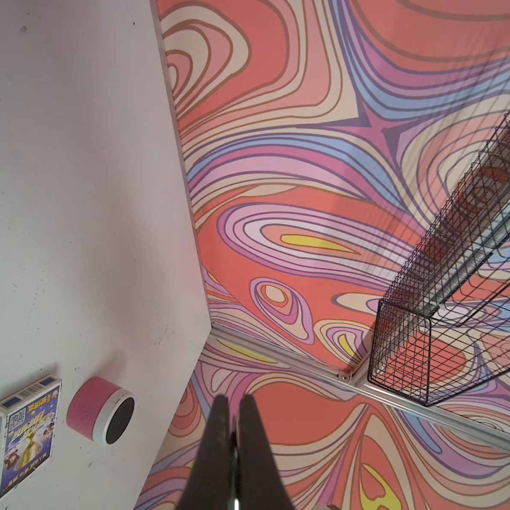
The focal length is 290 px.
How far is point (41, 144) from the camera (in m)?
0.239
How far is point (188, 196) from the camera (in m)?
0.540
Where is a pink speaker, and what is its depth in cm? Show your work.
Location: (102, 406)
Endpoints: (73, 397), (128, 424)
Apparent size = √((128 − 73)² + (424 − 397)²) = 61 px
Real size ≈ 7.7 cm
Depth = focal length × real size ÷ apparent size = 290 × 7.7 ÷ 61 = 36.6 cm
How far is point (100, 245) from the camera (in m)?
0.336
